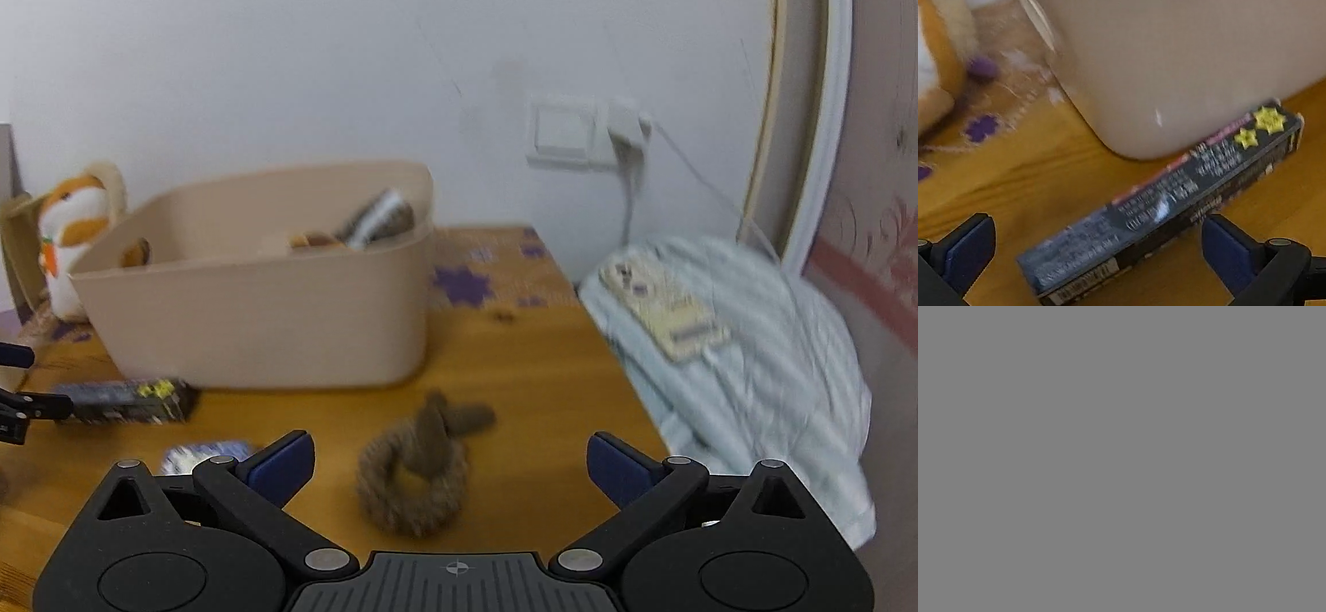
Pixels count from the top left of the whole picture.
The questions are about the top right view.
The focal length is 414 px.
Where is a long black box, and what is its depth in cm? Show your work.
Pixel: (1155, 208)
Edge pixels: (1151, 179), (1183, 230)
Size in pixels = √((1183 - 1151)² + (230 - 179)²) = 60 px
Actual size ≈ 2.9 cm
Depth = focal length × actual size / size in pixels = 414 × 2.9 / 60 = 20.0 cm
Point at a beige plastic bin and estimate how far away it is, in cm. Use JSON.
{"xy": [1239, 26], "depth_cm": 17.0}
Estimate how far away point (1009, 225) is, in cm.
22.1
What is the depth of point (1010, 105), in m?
0.291
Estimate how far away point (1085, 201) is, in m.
0.223
